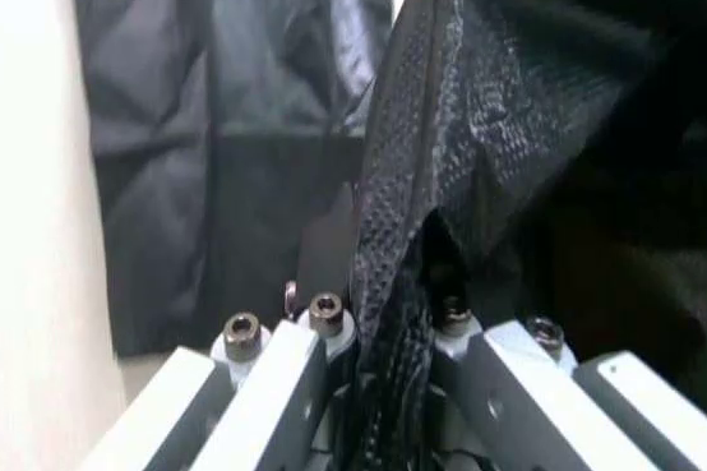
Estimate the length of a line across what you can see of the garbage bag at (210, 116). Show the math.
Actual span ≈ 21.4 cm
Edges: (91, 130), (359, 99)
Span in the image = √((359 − 91)² + (130 − 99)²) = 270 px
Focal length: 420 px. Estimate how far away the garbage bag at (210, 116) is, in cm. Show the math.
Distance = focal length × actual span / span in the image = 420 × 21.4 / 270 = 33.3 cm
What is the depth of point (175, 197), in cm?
29.7
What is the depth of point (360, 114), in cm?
37.5
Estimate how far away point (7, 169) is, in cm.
27.4
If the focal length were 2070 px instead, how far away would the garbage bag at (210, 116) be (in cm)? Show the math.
Distance = focal length × actual span / span in the image = 2070 × 21.4 / 270 = 164.1 cm
